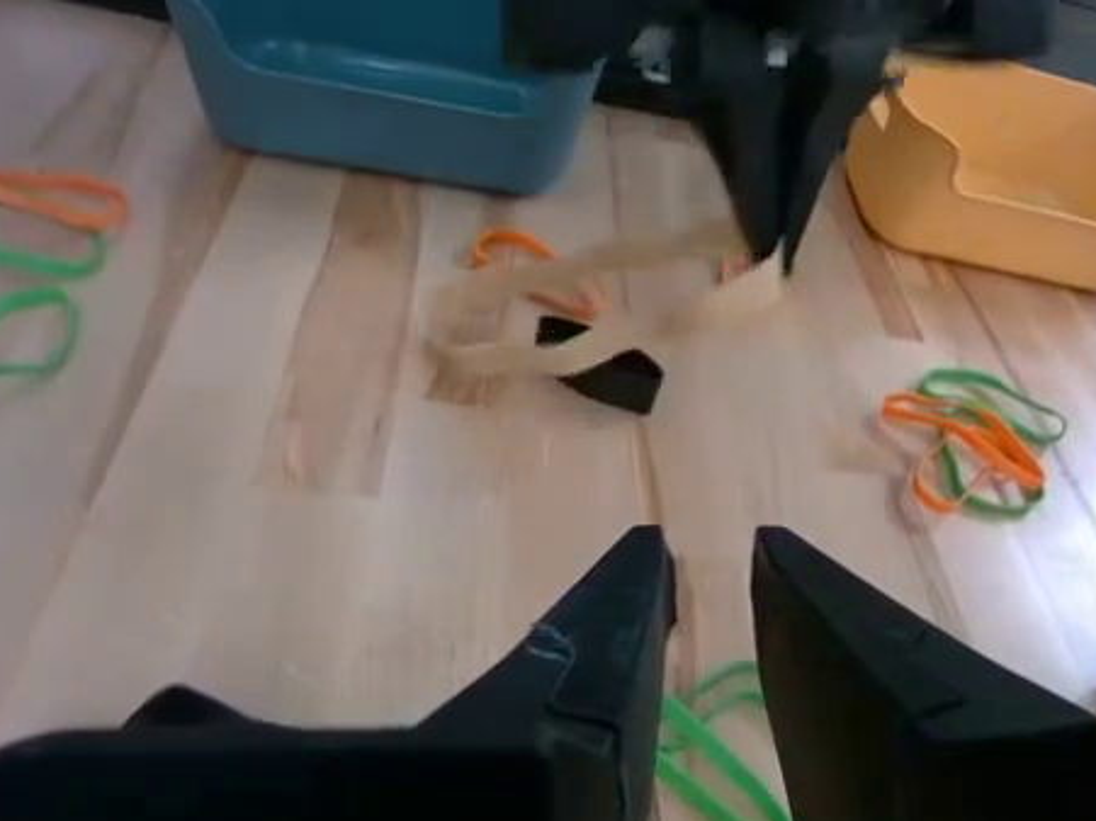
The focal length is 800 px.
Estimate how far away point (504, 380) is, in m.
0.330
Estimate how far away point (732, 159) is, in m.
0.275
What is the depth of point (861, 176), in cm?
48.7
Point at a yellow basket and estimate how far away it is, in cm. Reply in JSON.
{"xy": [1021, 178], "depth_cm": 55.9}
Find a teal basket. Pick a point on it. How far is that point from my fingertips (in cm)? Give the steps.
Where the fingertips would meet: at (726, 567), depth ~ 10.9 cm
Teal basket: at (390, 61), depth ~ 47.4 cm
Forward = object depth - fingertip depth = 47.4 - 10.9 = 36.5 cm
Right of the fingertips ~ -16.6 cm
Down from the fingertips ~ -24.1 cm
Total distance = sqrt(forward**2 + right**2 + down**2) = sqrt(36.5**2 + (-16.6)**2 + (-24.1)**2) = 46.8 cm
